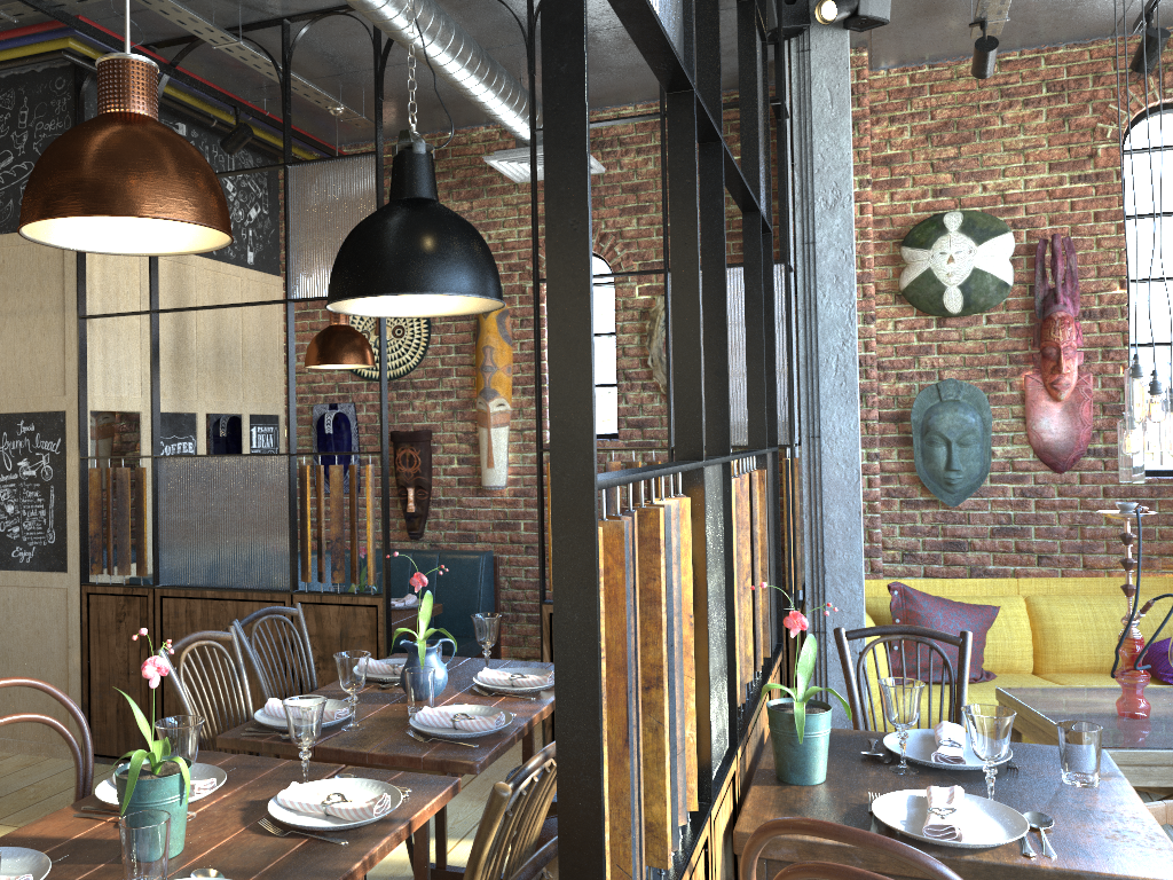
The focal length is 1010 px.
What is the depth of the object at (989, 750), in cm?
198.4
